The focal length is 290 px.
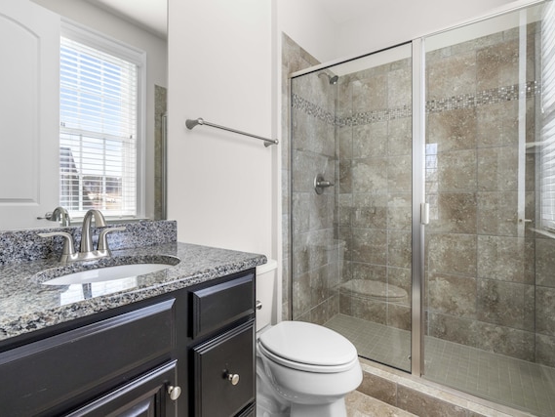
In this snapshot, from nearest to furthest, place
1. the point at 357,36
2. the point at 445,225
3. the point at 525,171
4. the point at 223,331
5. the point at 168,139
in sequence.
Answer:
the point at 223,331 → the point at 168,139 → the point at 525,171 → the point at 445,225 → the point at 357,36

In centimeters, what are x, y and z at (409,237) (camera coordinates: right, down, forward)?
(87, 19, 194)

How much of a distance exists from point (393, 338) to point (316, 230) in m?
0.88

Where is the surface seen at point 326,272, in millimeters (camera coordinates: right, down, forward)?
(375, 499, 2263)

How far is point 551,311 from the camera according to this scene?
5.47 feet

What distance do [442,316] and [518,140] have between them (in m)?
1.24

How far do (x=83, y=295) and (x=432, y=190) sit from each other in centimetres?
195

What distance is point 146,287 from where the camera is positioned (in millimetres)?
578

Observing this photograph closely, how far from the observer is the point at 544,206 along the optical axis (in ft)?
5.39

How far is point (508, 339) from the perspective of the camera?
187cm

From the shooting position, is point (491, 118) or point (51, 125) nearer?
point (51, 125)

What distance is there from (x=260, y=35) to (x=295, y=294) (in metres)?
1.72

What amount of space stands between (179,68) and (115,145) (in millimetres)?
474

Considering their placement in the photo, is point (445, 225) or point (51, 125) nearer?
point (51, 125)

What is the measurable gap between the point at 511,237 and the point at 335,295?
1208mm

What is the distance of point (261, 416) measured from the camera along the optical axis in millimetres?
1437

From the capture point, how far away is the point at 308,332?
142 centimetres

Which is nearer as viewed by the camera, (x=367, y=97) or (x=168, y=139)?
(x=168, y=139)

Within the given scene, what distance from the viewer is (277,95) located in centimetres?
193

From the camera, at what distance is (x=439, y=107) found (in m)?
1.97

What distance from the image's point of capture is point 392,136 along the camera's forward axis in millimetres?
2038

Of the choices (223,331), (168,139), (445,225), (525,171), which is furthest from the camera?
(445,225)

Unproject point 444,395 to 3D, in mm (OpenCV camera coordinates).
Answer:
(835, 935, 1479)
